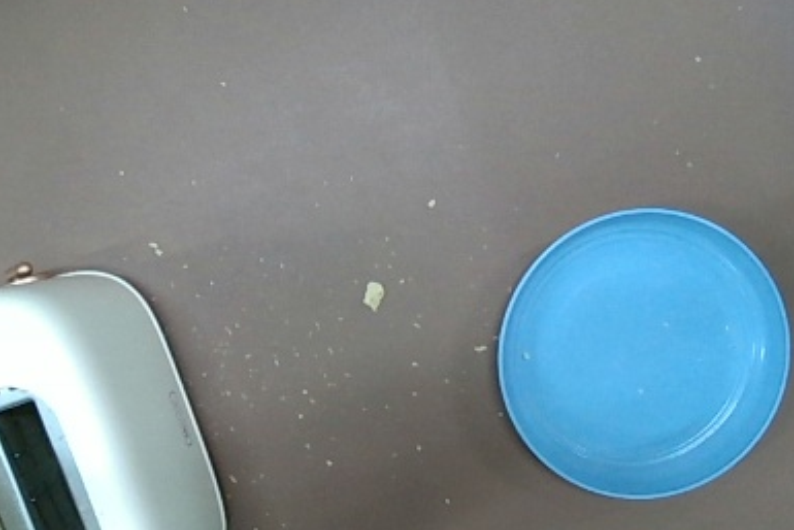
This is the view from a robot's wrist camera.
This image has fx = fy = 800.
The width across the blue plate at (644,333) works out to 19 cm.
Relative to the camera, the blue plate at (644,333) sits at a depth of 55 cm.
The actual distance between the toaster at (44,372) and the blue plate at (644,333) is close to 39 cm.
